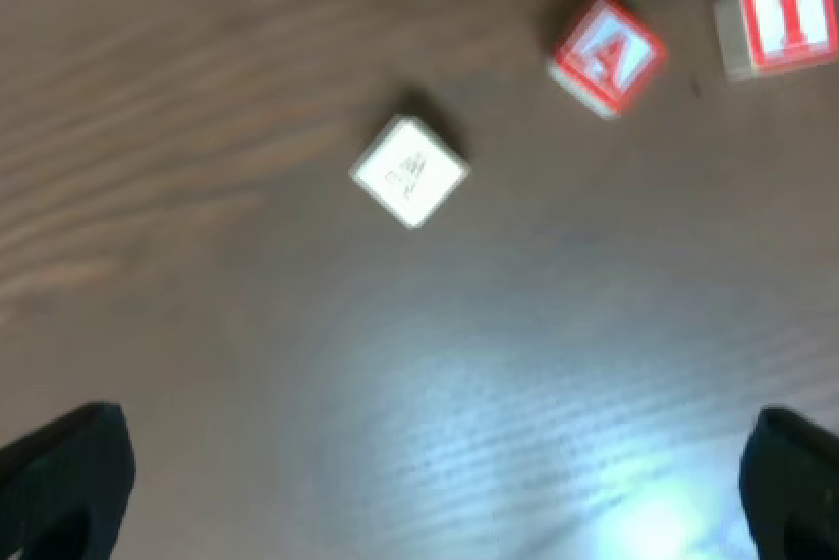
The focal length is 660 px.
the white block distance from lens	24.7 centimeters.
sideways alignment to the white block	0.7 centimeters to the left.
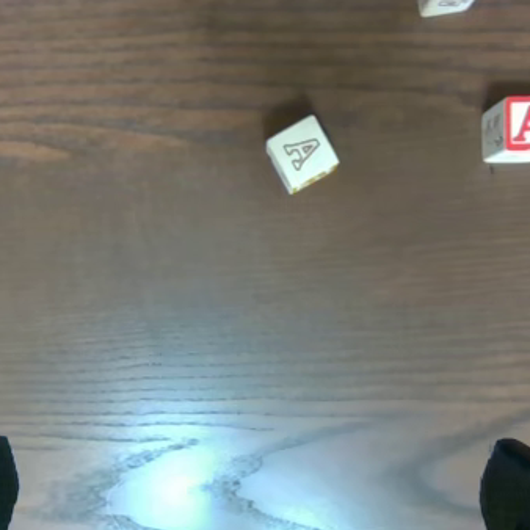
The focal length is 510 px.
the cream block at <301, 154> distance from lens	27.9 centimeters.
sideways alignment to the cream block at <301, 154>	3.2 centimeters to the right.
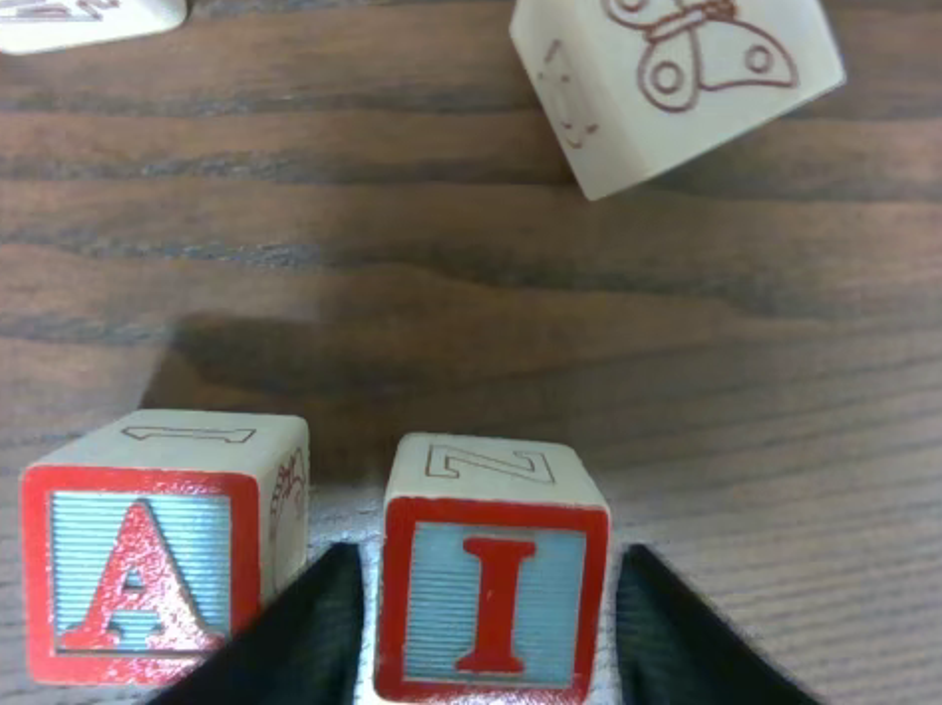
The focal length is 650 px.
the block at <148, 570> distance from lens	8.2 centimeters.
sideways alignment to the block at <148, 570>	4.2 centimeters to the left.
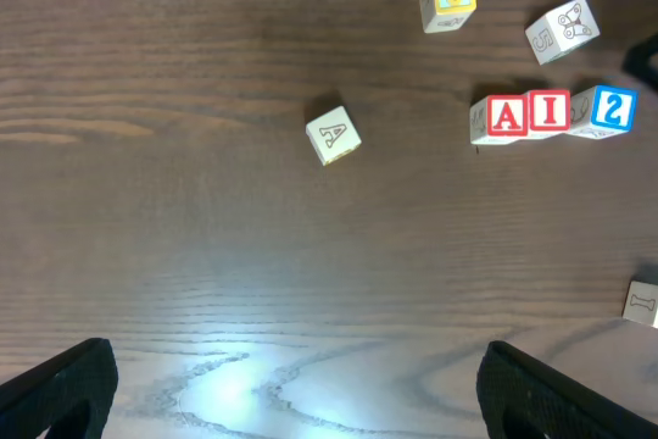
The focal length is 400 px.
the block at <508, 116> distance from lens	28.2 centimeters.
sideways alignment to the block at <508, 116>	15.5 centimeters to the right.
